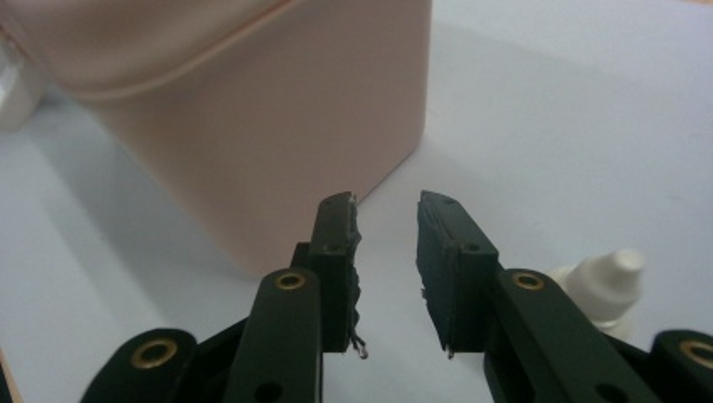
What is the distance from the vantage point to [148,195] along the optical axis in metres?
0.248

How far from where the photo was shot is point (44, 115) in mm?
321

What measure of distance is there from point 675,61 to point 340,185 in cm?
26.3

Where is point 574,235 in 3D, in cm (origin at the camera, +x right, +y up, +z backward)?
(11.5, -1.8, -19.2)

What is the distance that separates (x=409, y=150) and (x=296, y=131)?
10.2 cm

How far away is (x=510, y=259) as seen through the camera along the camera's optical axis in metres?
0.189

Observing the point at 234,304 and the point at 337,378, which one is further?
the point at 234,304

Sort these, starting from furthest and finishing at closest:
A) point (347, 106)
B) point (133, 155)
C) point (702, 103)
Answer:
point (702, 103), point (347, 106), point (133, 155)

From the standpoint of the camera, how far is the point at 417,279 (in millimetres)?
189

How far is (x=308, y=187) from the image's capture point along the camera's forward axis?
0.172m

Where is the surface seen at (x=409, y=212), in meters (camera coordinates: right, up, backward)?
(0.031, -0.007, -0.213)

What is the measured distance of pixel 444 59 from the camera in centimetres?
29.5

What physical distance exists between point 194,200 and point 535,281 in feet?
0.394

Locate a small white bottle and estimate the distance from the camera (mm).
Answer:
(607,281), 97 mm

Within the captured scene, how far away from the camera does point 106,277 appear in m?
0.214

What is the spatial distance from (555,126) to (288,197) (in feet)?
0.600

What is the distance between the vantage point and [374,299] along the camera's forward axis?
18.5 cm

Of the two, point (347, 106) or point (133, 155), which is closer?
point (133, 155)
